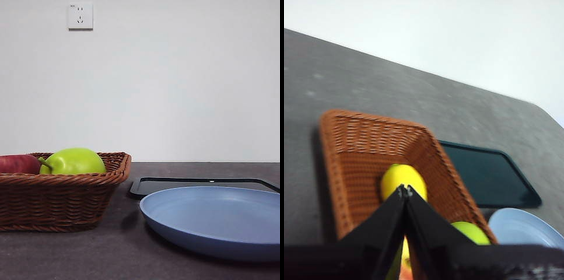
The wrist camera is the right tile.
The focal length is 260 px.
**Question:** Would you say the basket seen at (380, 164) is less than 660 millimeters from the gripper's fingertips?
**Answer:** yes

